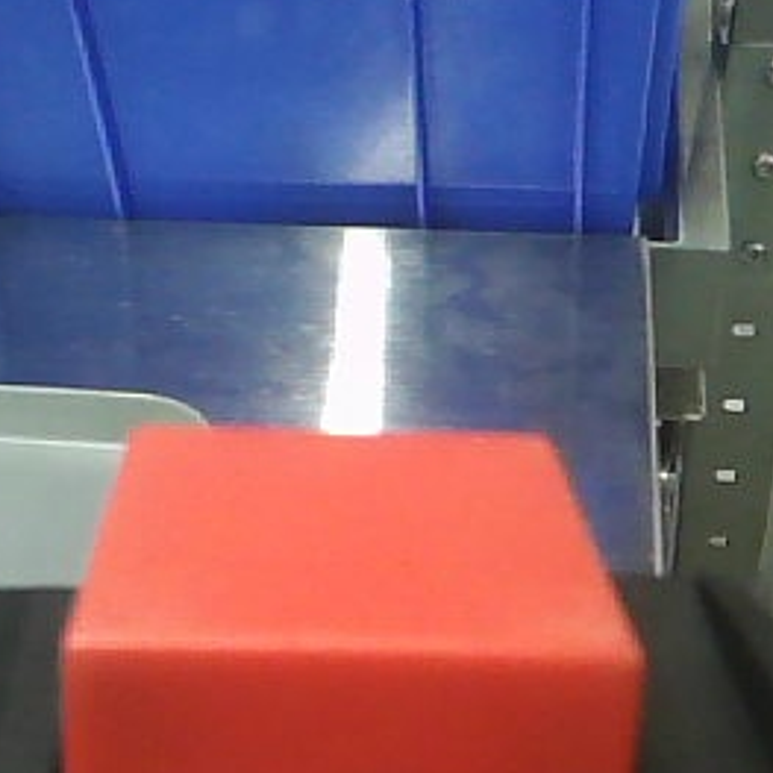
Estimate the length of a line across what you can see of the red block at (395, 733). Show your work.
Actual size ≈ 3.3 cm
Edges: (66, 733), (636, 733)
Size in pixels = 636 - 66 = 570 px
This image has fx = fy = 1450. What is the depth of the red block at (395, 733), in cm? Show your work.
Distance from the camera = focal length * actual size / size in pixels = 1450 * 3.3 / 570 = 8.4 cm
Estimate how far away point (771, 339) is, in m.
0.739
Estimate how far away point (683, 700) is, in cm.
9.8
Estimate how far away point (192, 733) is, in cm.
8.2
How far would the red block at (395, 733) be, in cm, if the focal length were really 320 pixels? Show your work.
Distance from the camera = focal length * actual size / size in pixels = 320 * 3.3 / 570 = 1.9 cm
